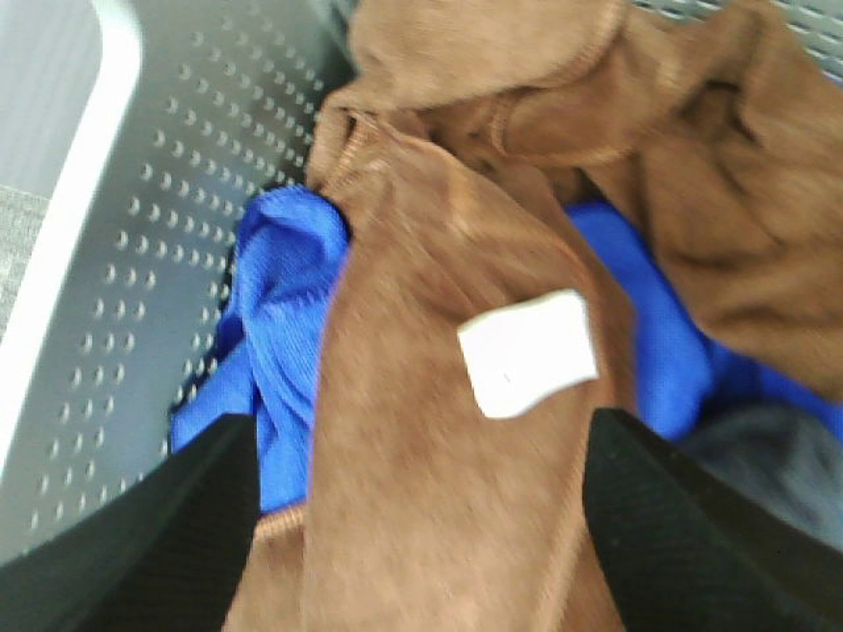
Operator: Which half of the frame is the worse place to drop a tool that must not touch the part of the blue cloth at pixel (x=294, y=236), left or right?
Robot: left
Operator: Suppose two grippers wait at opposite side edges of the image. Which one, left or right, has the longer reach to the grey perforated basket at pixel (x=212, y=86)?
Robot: right
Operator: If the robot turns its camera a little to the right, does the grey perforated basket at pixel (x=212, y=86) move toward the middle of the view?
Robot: no
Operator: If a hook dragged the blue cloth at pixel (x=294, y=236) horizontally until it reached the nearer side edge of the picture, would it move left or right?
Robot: left
